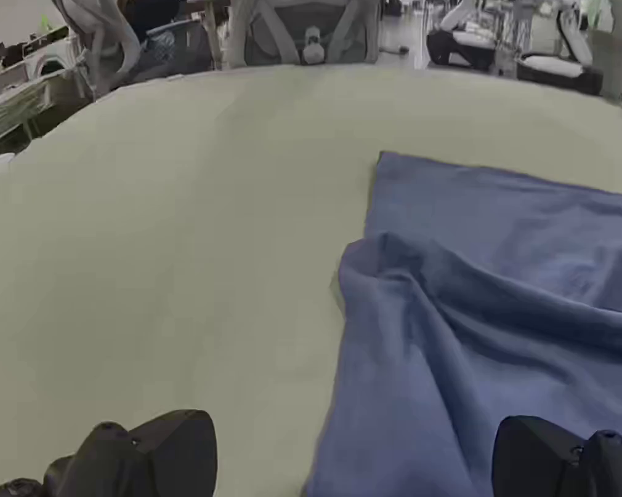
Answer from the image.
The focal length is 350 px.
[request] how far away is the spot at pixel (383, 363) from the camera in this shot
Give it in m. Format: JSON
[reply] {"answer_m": 0.177}
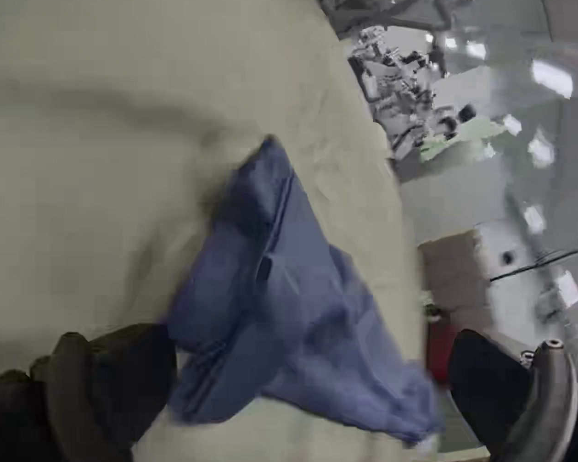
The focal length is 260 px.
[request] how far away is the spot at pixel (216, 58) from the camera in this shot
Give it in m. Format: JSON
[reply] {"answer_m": 0.137}
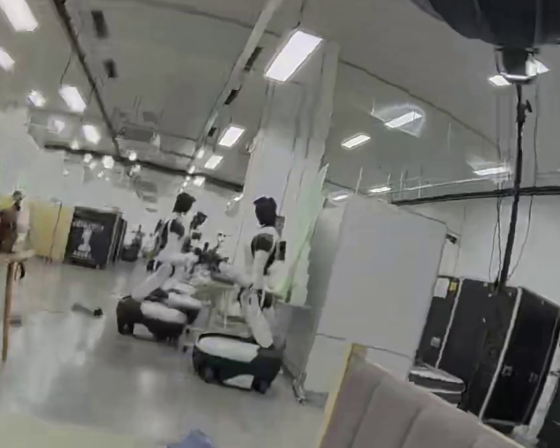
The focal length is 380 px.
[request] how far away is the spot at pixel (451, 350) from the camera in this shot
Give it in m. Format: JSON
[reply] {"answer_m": 3.848}
